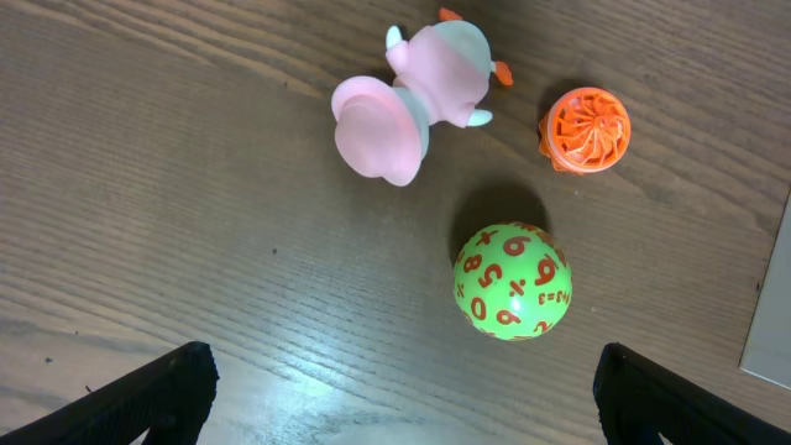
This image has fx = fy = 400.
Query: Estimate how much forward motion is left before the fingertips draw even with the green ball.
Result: 10.0 centimeters
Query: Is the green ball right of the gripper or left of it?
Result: Right
